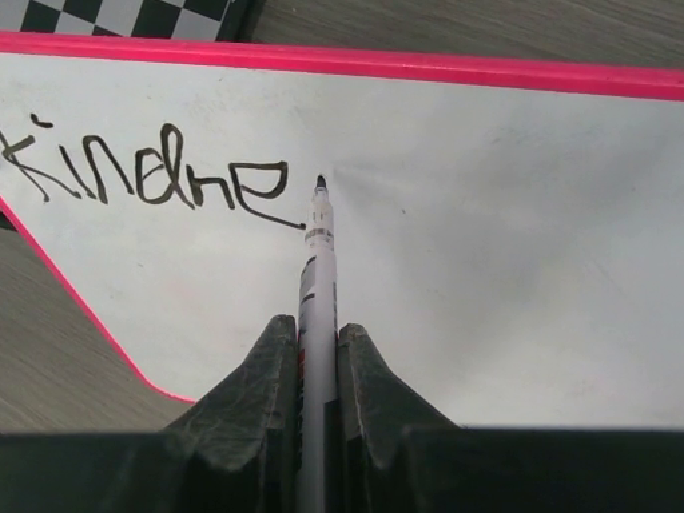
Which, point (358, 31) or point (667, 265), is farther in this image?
point (358, 31)

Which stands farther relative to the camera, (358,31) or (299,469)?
(358,31)

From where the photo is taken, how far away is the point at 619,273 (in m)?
0.19

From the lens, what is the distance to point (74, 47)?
18.8 cm

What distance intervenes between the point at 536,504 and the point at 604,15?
40.4cm

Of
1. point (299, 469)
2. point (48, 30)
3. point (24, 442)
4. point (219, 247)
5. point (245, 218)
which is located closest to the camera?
point (24, 442)

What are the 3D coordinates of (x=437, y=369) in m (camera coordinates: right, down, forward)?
(0.046, 0.055, 0.281)

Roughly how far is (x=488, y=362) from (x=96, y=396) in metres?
0.36

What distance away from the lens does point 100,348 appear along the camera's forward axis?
483 mm

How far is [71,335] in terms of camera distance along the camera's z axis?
0.49m

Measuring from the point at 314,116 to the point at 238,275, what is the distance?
0.11m

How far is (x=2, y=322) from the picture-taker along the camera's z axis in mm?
514

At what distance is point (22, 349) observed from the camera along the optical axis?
0.51 meters

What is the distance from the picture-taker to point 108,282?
31.4 cm

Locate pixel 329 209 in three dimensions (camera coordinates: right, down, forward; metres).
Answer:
(-0.004, -0.015, 0.179)

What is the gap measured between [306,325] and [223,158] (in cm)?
9.9

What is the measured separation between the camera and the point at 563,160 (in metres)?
0.17

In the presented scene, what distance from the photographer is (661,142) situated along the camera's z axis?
0.15m

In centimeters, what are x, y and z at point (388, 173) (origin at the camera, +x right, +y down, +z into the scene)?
(1.5, -2.7, 18.9)

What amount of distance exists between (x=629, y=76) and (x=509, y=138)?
34mm

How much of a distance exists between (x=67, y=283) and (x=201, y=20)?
0.721 feet

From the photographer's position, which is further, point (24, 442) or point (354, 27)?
point (354, 27)

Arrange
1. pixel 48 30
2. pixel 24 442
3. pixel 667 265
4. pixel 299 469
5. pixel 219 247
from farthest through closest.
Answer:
pixel 48 30 → pixel 219 247 → pixel 667 265 → pixel 299 469 → pixel 24 442
